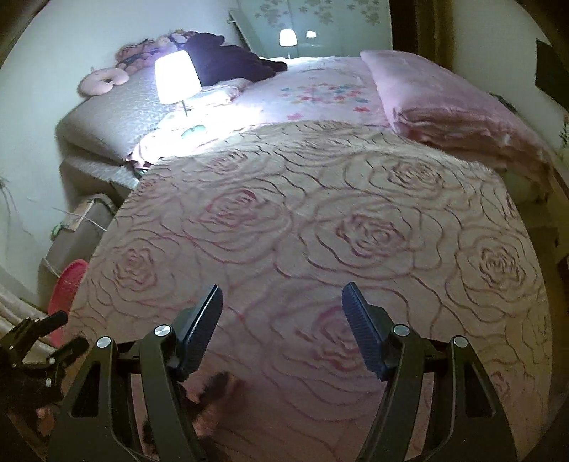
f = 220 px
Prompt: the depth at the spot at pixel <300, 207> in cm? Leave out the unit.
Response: 22.0

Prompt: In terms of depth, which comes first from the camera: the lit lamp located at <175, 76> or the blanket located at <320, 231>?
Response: blanket

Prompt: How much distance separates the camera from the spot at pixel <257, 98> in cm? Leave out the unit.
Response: 88.5

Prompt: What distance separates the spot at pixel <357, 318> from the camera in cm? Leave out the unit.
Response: 9.1

